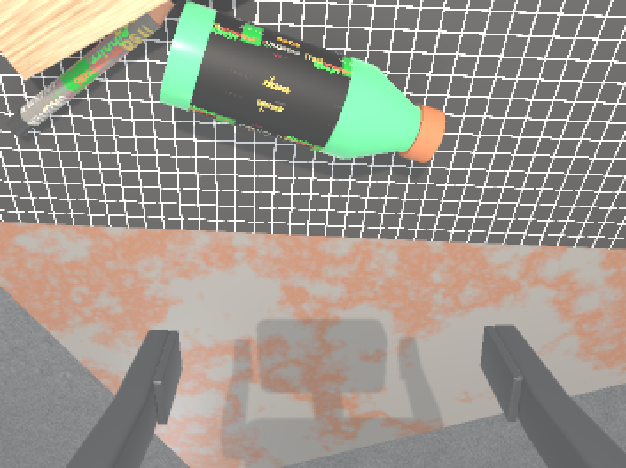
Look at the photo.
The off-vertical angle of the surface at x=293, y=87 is 63°.
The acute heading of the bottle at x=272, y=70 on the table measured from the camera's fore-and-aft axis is 67°.
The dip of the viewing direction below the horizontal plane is 51°.
